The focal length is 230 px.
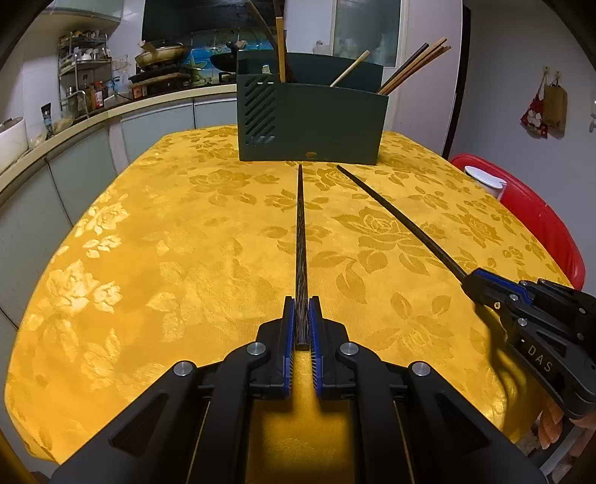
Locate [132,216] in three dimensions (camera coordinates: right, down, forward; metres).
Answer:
(-0.177, -0.029, 0.201)

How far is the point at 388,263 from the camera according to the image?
167 millimetres

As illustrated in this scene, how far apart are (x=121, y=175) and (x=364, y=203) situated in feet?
1.218

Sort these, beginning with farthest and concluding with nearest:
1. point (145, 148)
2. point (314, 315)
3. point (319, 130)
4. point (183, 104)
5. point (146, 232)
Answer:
point (145, 148)
point (183, 104)
point (319, 130)
point (146, 232)
point (314, 315)

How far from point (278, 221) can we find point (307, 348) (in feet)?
0.386

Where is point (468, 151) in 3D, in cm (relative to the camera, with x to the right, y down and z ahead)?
(158.4, -85.0, 161.0)

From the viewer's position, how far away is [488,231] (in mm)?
220

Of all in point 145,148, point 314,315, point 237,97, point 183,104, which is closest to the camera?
point 314,315

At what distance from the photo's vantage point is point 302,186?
25.7 centimetres

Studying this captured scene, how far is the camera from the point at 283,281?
0.492ft

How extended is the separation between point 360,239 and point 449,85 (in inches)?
38.85

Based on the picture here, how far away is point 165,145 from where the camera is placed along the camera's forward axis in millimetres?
403

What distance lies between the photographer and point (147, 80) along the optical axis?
0.707 meters

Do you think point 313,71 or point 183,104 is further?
point 183,104

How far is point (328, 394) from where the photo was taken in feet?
0.200

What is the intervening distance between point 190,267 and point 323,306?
0.096m

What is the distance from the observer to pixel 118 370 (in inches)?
3.40

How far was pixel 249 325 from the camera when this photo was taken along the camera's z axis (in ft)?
0.405

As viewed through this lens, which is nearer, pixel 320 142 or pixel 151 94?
pixel 320 142

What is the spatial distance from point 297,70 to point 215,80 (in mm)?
1271

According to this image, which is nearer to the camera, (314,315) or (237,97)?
(314,315)

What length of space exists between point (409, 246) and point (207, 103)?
967 mm

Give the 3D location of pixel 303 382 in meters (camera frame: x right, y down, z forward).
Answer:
(0.003, 0.069, 0.099)
